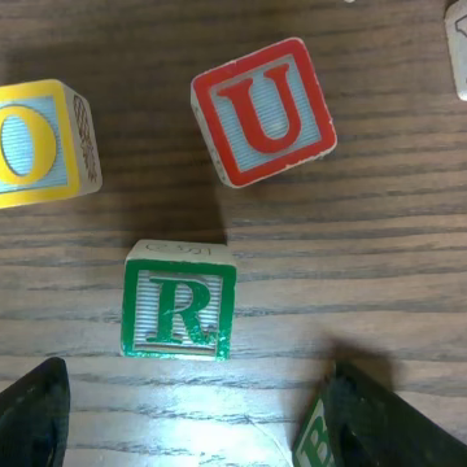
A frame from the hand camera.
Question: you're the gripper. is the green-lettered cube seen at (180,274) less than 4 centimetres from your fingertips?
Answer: Yes.

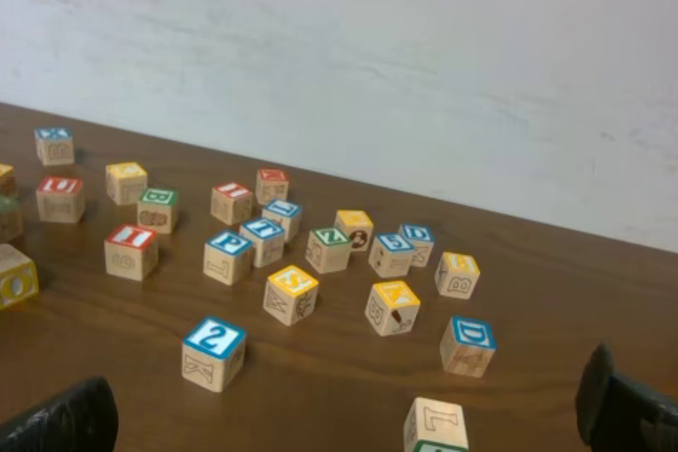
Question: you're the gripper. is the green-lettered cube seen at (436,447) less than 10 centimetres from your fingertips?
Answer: No.

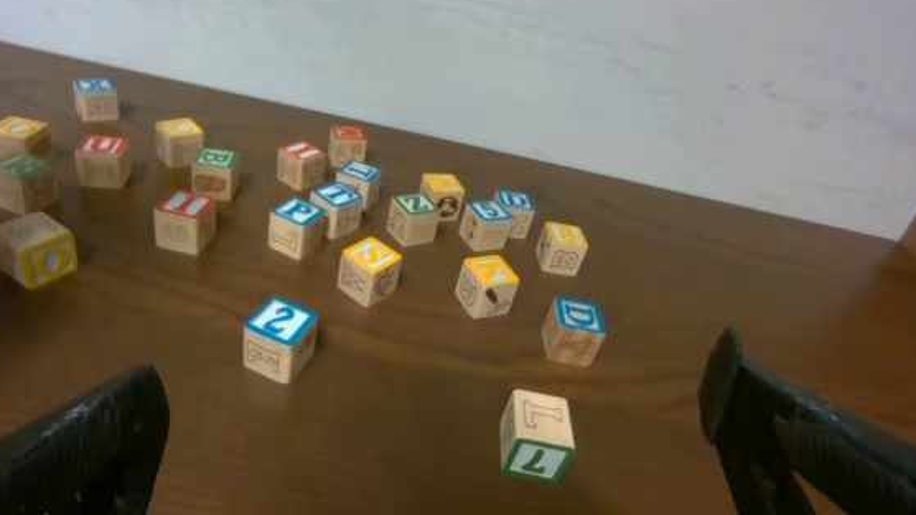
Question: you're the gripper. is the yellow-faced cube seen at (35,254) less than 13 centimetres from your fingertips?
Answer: No.

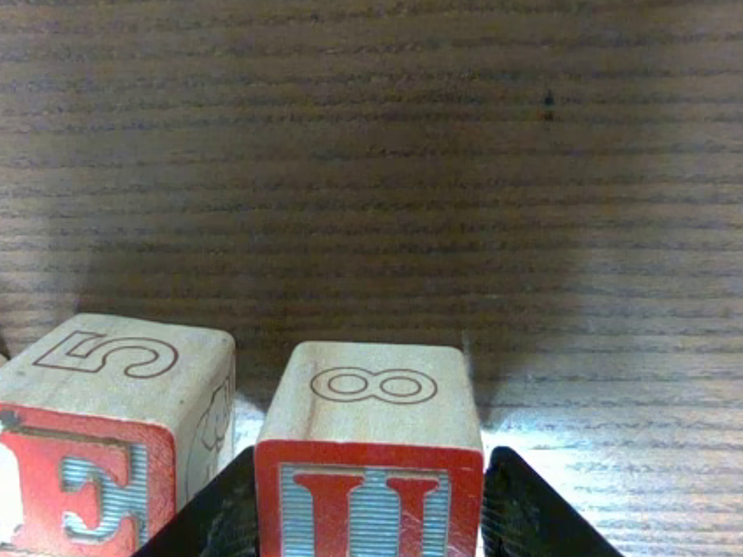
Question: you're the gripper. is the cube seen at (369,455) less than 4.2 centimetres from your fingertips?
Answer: Yes.

